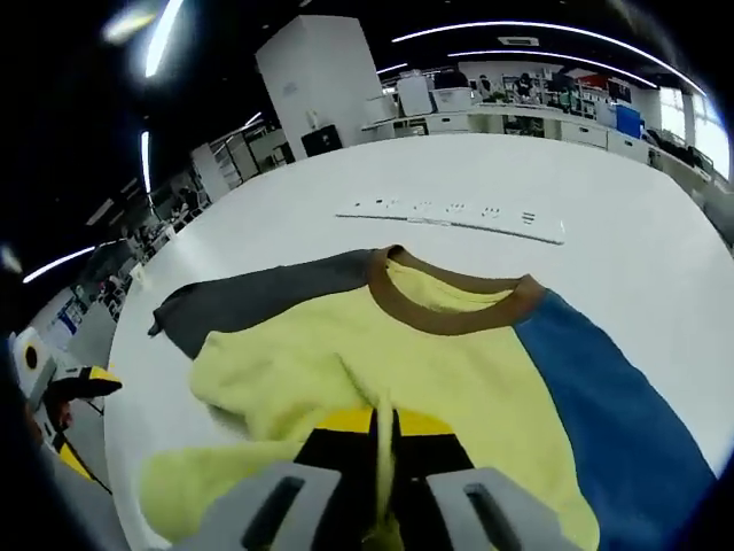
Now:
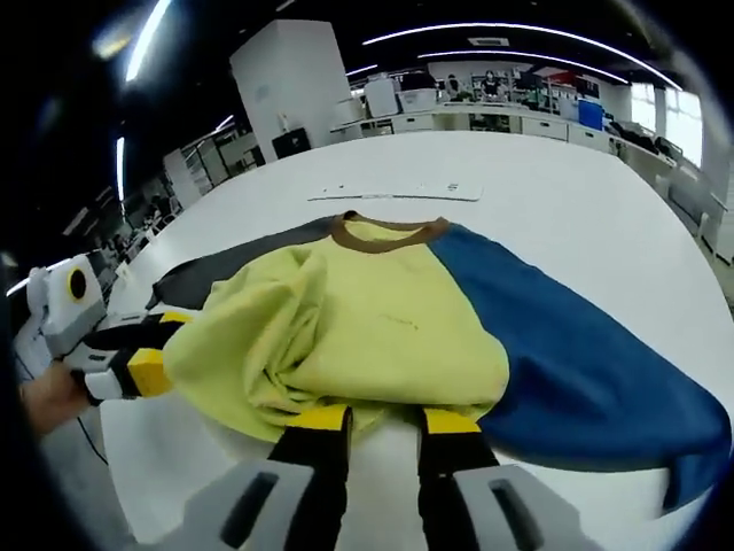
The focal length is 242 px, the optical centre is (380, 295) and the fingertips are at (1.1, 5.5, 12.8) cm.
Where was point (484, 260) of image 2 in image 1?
[586, 360]
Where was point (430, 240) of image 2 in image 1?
[518, 320]
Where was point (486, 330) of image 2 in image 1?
[581, 490]
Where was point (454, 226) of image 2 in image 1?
[550, 296]
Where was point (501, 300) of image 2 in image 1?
[602, 433]
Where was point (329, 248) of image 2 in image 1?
[367, 312]
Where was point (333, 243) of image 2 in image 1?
[371, 303]
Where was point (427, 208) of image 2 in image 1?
[496, 248]
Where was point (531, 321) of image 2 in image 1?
[631, 469]
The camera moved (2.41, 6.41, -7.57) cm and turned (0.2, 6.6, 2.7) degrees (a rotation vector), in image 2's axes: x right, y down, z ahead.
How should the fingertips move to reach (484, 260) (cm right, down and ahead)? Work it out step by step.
Match in image 1: (586, 360)
Lens distortion: too large to triangulate
Depth ≈ 18.9 cm
Right of the camera ≈ 8.8 cm
Down from the camera ≈ -3.0 cm
Offset = (right, down, depth) - fingertips = (8.8, -3.0, 18.9) - (1.1, 5.5, 12.8) = (7.7, -8.5, 6.1) cm
Between the fingers? no
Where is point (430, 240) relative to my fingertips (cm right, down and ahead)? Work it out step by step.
Match in image 1: (518, 320)
Lens distortion: significant, but it mostly cancels in the depth
Without the rotation = (518, 320) rotated by (-0.2, -6.6, -2.7) degrees = (484, 314)
Shift in y = 314 - 240 = 74 px
Pixels from centre = 314 - 295 = 19 px
Depth = (focal length × move down - pixels from centre × move ahead) / shift = (242 × 6.41 - 19 × (-7.57)) / 74 = (1551.22 - (-143.83)) / 74 = 1695.05 / 74 = 22.9 cm
Right of the camera ≈ 4.9 cm
Down from the camera ≈ -5.3 cm
Offset = (right, down, depth) - fingertips = (4.9, -5.3, 22.9) - (1.1, 5.5, 12.8) = (3.8, -10.8, 10.1) cm
Between the fingers? no
